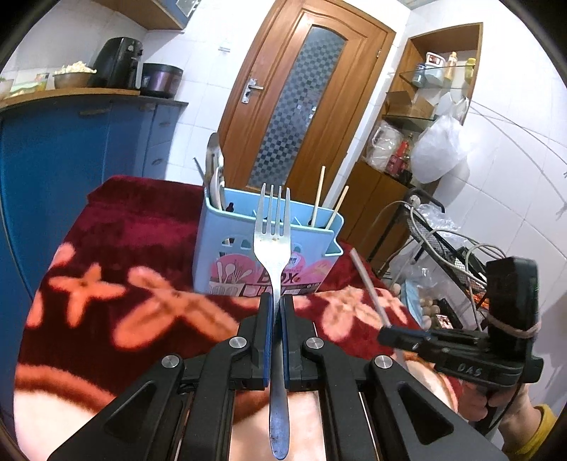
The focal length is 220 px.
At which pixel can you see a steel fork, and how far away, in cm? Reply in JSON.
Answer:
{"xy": [272, 244], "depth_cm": 13.8}

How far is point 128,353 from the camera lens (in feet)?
0.463

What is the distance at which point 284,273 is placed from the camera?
26.4cm

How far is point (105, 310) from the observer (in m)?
0.161

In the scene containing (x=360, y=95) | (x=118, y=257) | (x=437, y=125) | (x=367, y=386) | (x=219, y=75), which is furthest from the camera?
(x=360, y=95)

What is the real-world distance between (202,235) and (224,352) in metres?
0.159

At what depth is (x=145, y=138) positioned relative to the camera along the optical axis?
82.8cm

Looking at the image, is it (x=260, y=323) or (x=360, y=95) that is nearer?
(x=260, y=323)

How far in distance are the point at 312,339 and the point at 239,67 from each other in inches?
59.41

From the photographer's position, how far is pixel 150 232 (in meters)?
0.292

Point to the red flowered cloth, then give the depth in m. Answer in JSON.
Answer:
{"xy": [142, 248], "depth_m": 0.261}

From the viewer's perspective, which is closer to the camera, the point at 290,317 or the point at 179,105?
the point at 290,317

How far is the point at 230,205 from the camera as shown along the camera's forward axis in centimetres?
25.4

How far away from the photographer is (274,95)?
116.3 centimetres

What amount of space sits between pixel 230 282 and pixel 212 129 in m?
1.326

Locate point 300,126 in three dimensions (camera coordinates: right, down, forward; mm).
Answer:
(142, -765, 1296)

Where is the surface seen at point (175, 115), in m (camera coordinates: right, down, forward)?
(-0.642, -0.790, 1.079)

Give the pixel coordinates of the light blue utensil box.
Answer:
[247, 244]

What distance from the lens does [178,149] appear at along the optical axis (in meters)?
1.281

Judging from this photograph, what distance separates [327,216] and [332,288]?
5.33 inches
